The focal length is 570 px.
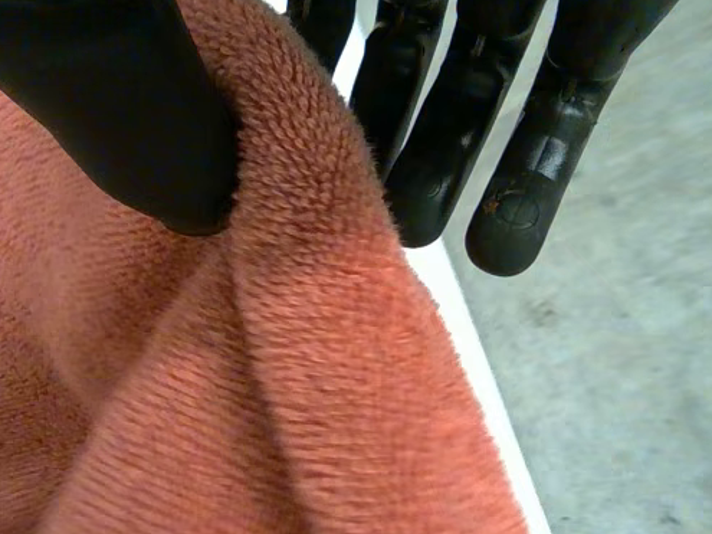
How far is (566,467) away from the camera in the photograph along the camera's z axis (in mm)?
549

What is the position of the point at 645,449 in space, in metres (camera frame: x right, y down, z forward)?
(0.255, 0.161, 0.511)

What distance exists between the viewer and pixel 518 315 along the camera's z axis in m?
0.577

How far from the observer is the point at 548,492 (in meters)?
0.557

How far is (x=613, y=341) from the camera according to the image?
0.527 meters

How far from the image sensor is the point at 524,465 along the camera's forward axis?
0.568 metres

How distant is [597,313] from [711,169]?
6.05 inches

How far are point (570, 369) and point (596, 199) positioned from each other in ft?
0.531

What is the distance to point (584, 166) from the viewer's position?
543 mm

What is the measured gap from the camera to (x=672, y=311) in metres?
0.501

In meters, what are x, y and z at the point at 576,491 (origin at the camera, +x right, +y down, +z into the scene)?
(0.207, 0.212, 0.544)

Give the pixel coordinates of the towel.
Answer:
[164, 422]

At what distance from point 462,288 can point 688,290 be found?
0.207 meters

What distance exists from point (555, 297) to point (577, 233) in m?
0.064

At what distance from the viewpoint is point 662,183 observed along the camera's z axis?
506mm

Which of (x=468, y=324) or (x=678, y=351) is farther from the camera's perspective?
(x=468, y=324)

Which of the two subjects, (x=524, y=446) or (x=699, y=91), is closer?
(x=699, y=91)
